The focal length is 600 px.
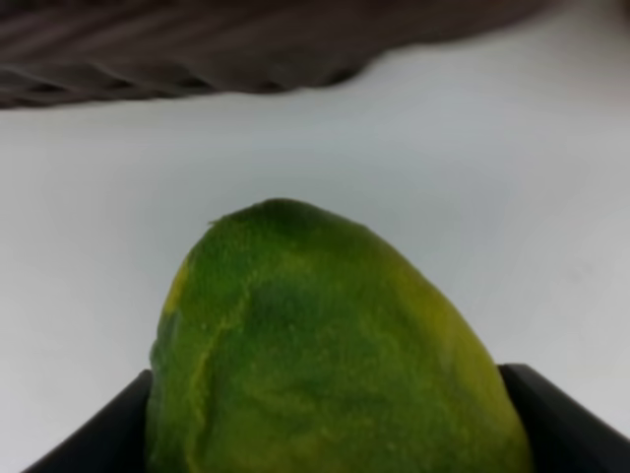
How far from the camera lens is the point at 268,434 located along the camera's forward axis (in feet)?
0.225

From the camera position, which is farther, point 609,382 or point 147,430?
point 609,382

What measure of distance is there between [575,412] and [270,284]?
1.83 inches

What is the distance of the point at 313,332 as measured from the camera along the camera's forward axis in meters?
0.071

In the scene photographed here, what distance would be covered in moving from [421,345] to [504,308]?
0.371 ft

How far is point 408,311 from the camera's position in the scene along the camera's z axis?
74mm

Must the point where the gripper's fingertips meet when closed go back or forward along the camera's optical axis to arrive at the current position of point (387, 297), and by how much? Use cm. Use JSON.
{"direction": "back", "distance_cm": 4.9}

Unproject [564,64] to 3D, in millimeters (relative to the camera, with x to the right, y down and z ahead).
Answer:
(73, -53, 181)

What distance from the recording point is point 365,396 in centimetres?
6.8

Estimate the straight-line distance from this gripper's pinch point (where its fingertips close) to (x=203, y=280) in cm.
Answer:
5.5

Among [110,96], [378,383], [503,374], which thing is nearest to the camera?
[378,383]

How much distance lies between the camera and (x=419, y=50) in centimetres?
17.7

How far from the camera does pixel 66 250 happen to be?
169mm

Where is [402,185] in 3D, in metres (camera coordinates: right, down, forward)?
(0.024, -0.016, 0.176)

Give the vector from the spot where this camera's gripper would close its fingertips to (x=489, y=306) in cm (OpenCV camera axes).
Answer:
(4.6, -1.0, 5.3)

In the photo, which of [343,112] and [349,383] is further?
[343,112]

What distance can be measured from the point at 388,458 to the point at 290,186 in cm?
11.4

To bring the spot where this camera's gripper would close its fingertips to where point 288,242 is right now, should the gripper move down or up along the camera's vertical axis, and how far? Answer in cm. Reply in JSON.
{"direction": "up", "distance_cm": 3.0}

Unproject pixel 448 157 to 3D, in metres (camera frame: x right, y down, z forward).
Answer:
(0.038, -0.025, 0.177)

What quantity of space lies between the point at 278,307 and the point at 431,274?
11.0 cm

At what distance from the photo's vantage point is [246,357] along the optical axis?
7.1 cm

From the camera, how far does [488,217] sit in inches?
6.99

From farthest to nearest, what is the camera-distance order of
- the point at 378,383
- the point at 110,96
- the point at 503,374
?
the point at 110,96 → the point at 503,374 → the point at 378,383

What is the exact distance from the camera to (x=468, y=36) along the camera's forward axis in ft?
0.563

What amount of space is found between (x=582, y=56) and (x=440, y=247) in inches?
2.85

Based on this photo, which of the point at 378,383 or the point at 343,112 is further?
the point at 343,112
